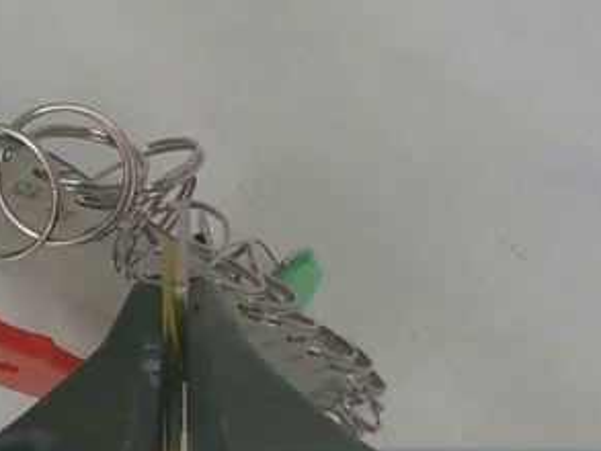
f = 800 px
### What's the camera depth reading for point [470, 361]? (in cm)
25.0

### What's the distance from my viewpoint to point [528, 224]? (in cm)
26.5

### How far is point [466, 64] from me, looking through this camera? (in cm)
28.0

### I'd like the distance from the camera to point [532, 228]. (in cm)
26.5

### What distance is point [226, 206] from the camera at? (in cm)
25.7

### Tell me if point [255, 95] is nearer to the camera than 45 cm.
Yep

